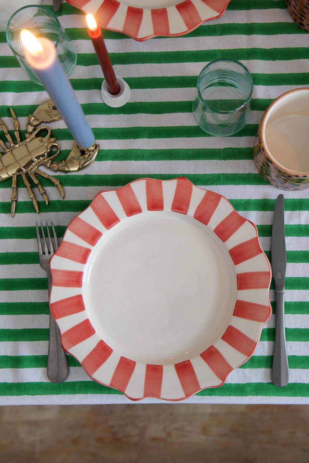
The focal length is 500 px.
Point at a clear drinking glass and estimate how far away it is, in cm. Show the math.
Pixel: (40, 29)
Endpoints: (13, 14), (75, 64)
Size in pixels = √((75 - 13)² + (64 - 14)²) = 80 px
Real size ≈ 10.0 cm
Depth = focal length · real size / size in pixels = 500 · 10.0 / 80 = 62.5 cm
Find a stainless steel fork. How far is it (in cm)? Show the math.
Pixel: (54, 335)
Endpoints: (46, 220), (59, 381)
Size in pixels = √((59 - 46)² + (381 - 220)²) = 162 px
Real size ≈ 20.1 cm
Depth = focal length · real size / size in pixels = 500 · 20.1 / 162 = 62.0 cm
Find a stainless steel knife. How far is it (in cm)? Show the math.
Pixel: (280, 293)
Endpoints: (278, 196), (281, 385)
Size in pixels = √((281 - 278)² + (385 - 196)²) = 189 px
Real size ≈ 23.2 cm
Depth = focal length · real size / size in pixels = 500 · 23.2 / 189 = 61.4 cm
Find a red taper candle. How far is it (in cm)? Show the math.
Pixel: (102, 54)
Endpoints: (88, 14), (116, 94)
Size in pixels = √((116 - 88)² + (94 - 14)²) = 85 px
Real size ≈ 9.0 cm
Depth = focal length · real size / size in pixels = 500 · 9.0 / 85 = 52.9 cm
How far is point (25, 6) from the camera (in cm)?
60.3
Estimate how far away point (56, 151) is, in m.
0.638
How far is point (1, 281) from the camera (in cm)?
64.1
